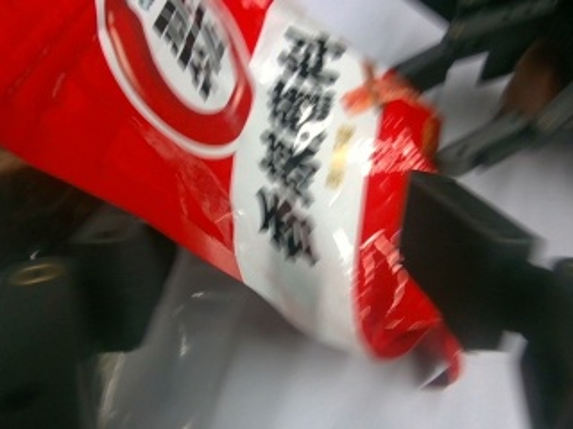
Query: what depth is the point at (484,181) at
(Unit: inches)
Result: 9 inches
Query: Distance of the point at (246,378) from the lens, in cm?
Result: 13 centimeters
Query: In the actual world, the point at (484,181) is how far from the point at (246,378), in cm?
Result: 19 centimeters
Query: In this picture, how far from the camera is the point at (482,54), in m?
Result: 0.21 meters
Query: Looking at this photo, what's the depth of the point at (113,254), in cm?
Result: 7 centimeters
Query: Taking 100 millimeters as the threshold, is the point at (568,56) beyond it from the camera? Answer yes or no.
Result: yes
